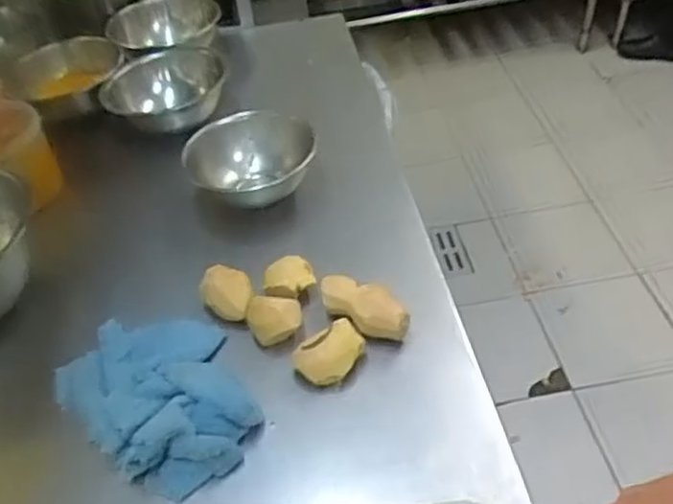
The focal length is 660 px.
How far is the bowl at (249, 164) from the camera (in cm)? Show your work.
Edges: (180, 158), (313, 158)
Physical size: about 15.4 cm
Apparent size = 313 - 180 = 133 px
Distance = focal length * physical size / apparent size = 660 * 15.4 / 133 = 76.4 cm
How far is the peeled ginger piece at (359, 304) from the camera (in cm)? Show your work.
Edges: (321, 280), (406, 332)
Physical size: about 9.4 cm
Apparent size = sqrt((406 - 321)^2 + (332 - 280)^2) = 100 px
Distance = focal length * physical size / apparent size = 660 * 9.4 / 100 = 62.0 cm
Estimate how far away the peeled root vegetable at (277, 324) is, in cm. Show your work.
Edges: (245, 319), (302, 319)
Physical size: about 5.4 cm
Apparent size = 302 - 245 = 57 px
Distance = focal length * physical size / apparent size = 660 * 5.4 / 57 = 62.5 cm
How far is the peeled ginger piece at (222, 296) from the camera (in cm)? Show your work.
Edges: (226, 265), (226, 320)
Physical size: about 5.4 cm
Apparent size = 320 - 265 = 55 px
Distance = focal length * physical size / apparent size = 660 * 5.4 / 55 = 64.8 cm
